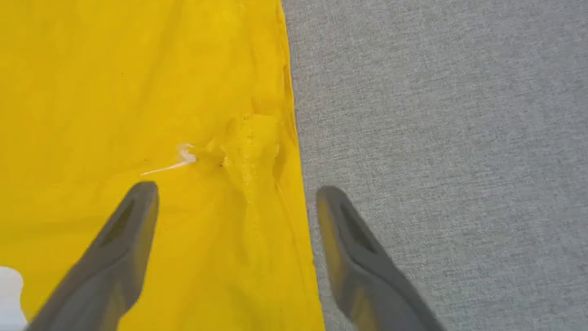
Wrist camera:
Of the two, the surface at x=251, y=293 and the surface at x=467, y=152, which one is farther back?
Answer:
surface at x=467, y=152
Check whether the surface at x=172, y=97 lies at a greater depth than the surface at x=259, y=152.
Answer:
Yes
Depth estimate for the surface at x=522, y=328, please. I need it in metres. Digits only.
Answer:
0.175
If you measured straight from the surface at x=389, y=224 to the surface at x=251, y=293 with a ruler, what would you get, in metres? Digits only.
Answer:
0.067
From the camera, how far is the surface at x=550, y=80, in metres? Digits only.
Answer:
0.198
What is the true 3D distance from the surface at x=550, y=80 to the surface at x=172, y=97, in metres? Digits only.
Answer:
0.178
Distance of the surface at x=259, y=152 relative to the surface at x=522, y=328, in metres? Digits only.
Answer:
0.125
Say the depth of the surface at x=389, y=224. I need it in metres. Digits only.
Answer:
0.186
